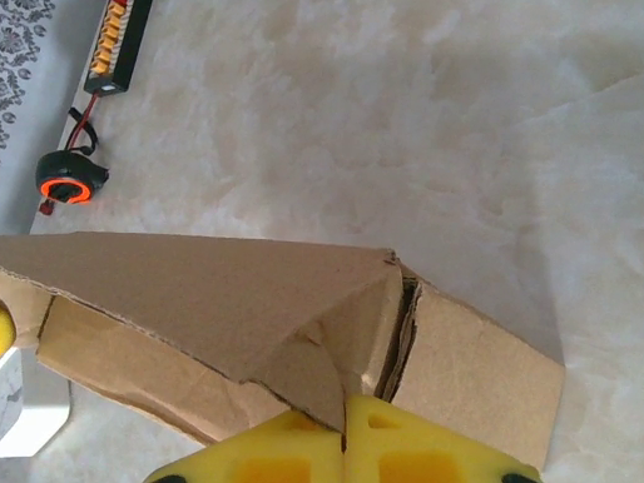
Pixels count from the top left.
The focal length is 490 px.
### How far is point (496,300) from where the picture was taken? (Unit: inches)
I'd say 9.5 in.

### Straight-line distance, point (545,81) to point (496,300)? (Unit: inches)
Looks like 4.6 in.

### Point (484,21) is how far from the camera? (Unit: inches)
Approximately 11.1 in.

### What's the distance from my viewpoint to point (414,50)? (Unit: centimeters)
It's roughly 30.8 cm from the lens.

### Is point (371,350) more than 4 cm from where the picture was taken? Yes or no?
Yes

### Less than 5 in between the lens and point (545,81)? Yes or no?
No

